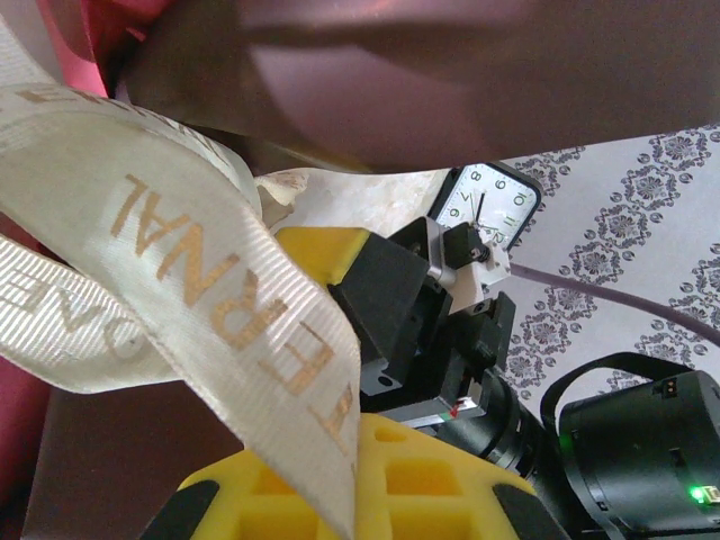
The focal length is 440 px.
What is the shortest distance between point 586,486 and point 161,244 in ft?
0.655

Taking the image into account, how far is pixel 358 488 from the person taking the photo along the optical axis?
63mm

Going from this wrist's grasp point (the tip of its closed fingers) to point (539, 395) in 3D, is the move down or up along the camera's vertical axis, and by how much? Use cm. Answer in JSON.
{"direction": "down", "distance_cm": 14.1}

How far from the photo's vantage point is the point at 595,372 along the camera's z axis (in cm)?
60.6

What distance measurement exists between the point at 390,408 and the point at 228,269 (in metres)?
0.123

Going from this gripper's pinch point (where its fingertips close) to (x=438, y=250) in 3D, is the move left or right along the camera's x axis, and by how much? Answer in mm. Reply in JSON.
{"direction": "right", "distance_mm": 46}

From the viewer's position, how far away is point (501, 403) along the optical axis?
0.657ft

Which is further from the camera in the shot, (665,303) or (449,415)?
(665,303)

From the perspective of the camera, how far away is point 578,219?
0.617 metres

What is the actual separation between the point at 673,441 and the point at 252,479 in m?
0.170

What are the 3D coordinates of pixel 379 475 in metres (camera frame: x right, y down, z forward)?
(0.004, 0.030, 0.066)

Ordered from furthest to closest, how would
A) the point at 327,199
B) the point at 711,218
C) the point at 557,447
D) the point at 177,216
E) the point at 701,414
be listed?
the point at 711,218 > the point at 327,199 > the point at 557,447 > the point at 701,414 > the point at 177,216

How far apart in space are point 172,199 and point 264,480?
1.72 inches

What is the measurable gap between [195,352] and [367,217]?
33.2cm

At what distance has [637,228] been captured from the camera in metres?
0.592

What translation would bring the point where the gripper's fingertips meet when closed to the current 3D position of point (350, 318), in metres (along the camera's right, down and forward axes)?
(-0.002, -0.018, 0.067)

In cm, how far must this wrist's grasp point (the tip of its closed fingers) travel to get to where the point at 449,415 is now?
8.1

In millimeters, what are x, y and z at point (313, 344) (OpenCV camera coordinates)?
(-6, 11, 68)

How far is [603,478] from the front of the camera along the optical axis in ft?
0.589

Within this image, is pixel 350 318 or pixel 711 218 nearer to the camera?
pixel 350 318

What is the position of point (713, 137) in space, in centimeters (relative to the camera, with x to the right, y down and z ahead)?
(46.5, -17.5, 56.3)

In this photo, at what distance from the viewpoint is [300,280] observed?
0.228ft

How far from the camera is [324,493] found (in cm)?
6.1

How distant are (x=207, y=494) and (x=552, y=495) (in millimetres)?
190

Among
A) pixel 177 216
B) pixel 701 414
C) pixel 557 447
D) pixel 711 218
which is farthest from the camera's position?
pixel 711 218

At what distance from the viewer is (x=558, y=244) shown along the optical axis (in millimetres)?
625
